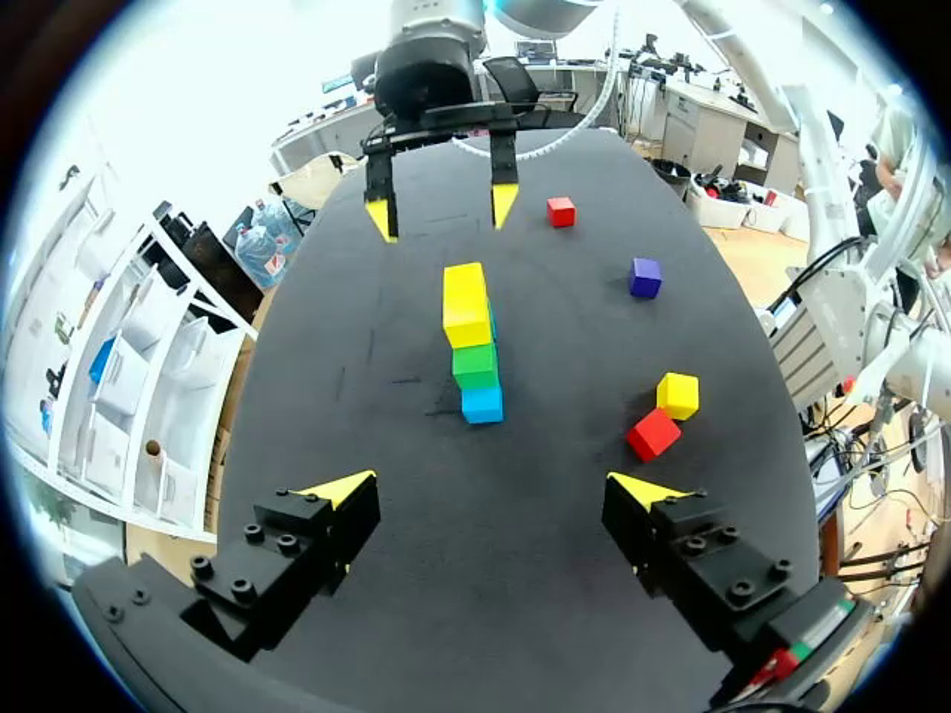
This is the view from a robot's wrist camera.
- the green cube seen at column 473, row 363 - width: 3.3 centimeters
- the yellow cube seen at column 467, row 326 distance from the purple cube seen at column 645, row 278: 20.3 centimeters
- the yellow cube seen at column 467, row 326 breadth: 3.3 centimeters
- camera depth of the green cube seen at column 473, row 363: 23.1 centimeters
